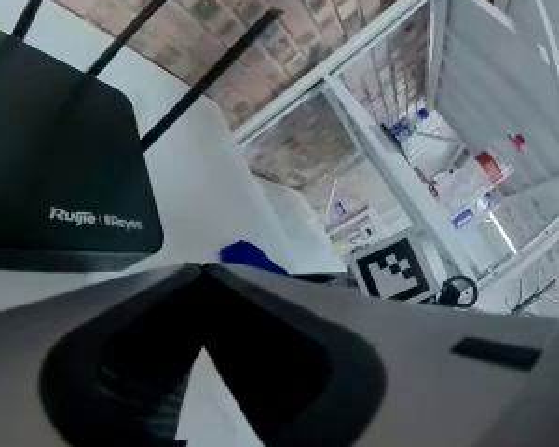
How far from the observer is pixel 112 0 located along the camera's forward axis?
0.926 feet

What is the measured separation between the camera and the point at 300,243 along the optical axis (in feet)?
4.121

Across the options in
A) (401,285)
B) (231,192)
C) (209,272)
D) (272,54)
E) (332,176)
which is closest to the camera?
(209,272)

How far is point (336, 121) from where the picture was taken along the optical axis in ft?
3.537

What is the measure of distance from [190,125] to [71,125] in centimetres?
30.5

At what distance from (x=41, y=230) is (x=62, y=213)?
0.060 feet

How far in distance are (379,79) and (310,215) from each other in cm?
82.3

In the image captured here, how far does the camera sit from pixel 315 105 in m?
0.893

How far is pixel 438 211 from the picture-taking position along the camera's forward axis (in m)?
0.606

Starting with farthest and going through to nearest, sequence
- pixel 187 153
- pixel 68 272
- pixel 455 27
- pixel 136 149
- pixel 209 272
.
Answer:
1. pixel 455 27
2. pixel 187 153
3. pixel 136 149
4. pixel 68 272
5. pixel 209 272

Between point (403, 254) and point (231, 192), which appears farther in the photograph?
point (231, 192)

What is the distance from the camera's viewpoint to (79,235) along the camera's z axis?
145 mm

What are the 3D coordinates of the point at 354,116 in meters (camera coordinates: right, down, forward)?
(0.189, -0.242, 0.649)

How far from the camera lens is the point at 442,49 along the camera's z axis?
87.6 cm

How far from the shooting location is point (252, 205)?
0.515 m

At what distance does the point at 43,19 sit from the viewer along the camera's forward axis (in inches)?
8.03

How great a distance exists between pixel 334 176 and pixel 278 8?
1.242 metres

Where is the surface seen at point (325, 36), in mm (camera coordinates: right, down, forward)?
(139, -449, 607)

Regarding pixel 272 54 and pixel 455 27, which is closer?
pixel 272 54

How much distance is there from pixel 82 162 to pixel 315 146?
110.7 cm

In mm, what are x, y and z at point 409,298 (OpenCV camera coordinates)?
(116, 71, 268)

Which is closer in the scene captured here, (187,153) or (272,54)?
(187,153)

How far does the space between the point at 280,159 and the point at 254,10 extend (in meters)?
0.719
